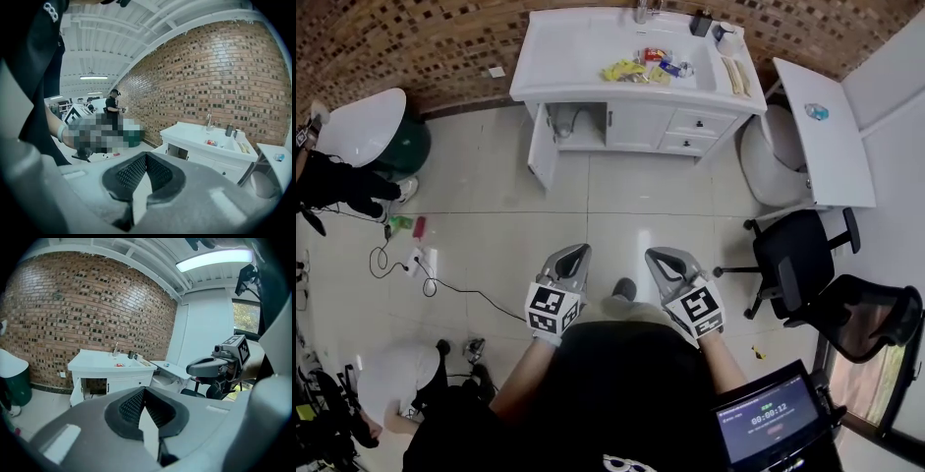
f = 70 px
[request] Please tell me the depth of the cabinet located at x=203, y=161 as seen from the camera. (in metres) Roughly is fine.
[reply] It's about 0.5 m away.
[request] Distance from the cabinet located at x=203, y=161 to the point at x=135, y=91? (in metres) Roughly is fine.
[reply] approx 2.2 m
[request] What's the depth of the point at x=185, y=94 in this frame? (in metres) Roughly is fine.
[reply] 1.0 m or so.
